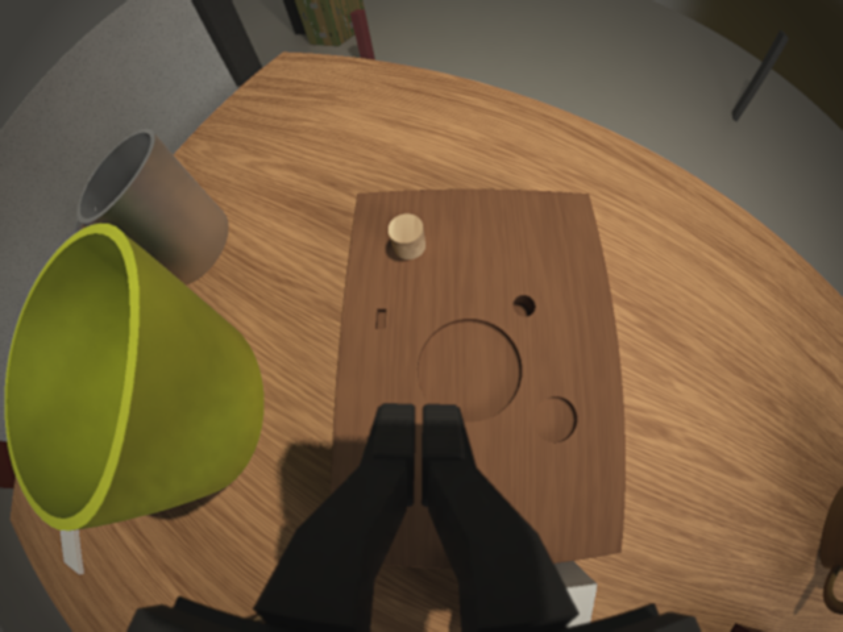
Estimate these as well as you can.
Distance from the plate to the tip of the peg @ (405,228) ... 1.5 centimetres
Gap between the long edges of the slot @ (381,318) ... 0.5 centimetres
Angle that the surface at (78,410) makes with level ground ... 85°
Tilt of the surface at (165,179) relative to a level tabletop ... 90°
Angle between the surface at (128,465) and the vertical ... 2°
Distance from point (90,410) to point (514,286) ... 25.4 centimetres
